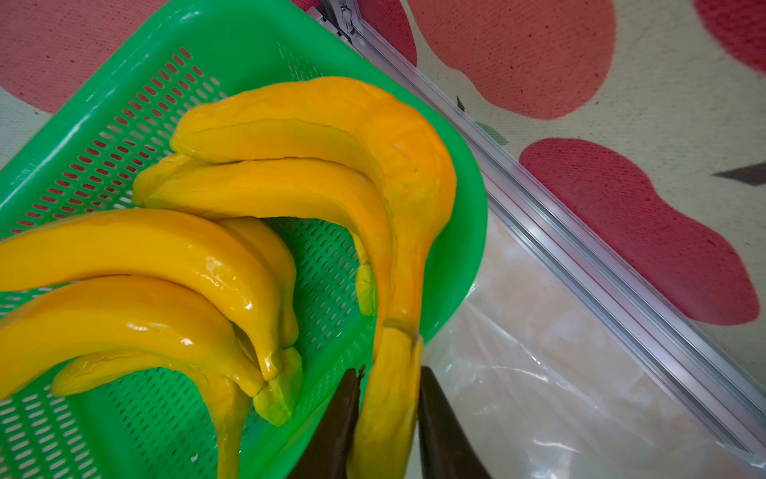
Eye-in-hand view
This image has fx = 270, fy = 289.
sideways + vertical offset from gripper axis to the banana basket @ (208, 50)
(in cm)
left: 12.5, then up: 11.1
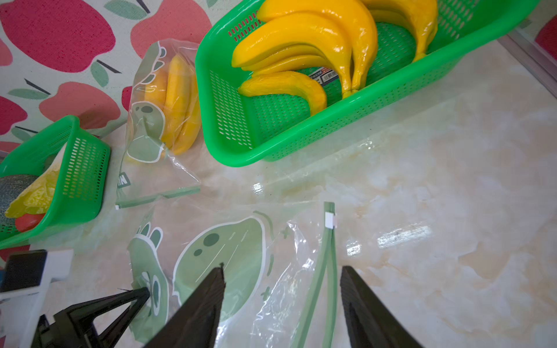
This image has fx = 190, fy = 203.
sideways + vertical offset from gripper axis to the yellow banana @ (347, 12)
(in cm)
right: 8.6, then up: 14.5
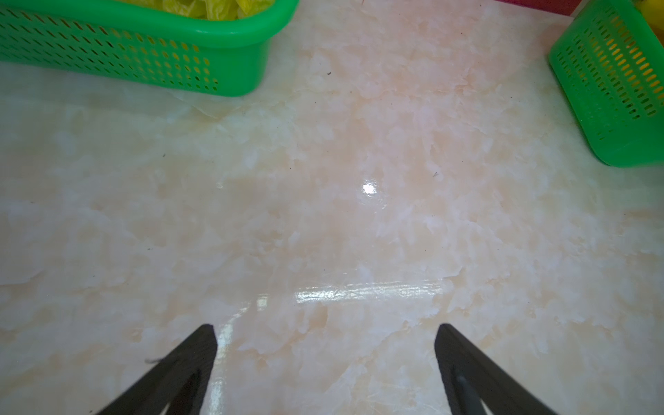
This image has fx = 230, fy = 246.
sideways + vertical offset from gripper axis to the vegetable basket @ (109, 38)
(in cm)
left: 15.6, then up: 11.2
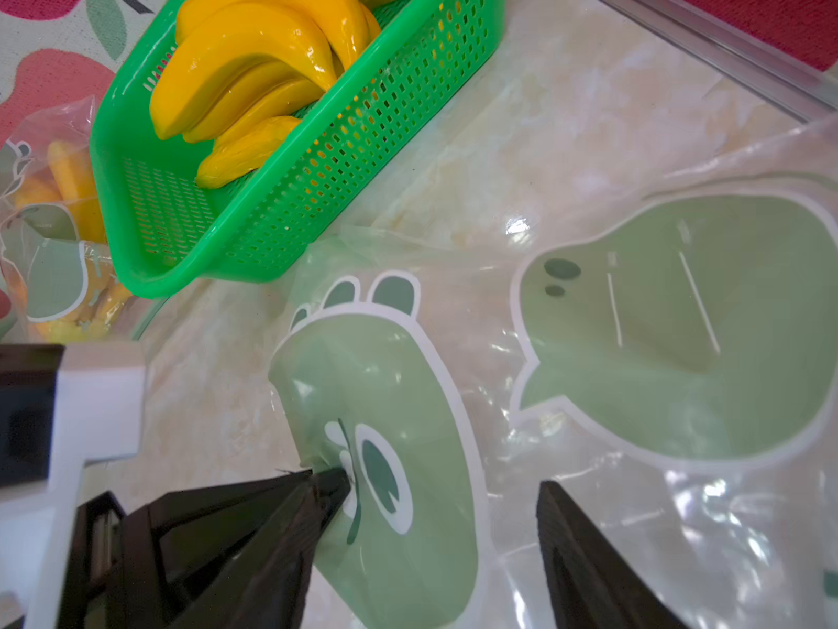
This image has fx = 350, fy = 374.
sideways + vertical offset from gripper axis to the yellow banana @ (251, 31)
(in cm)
left: 13.2, then up: 14.3
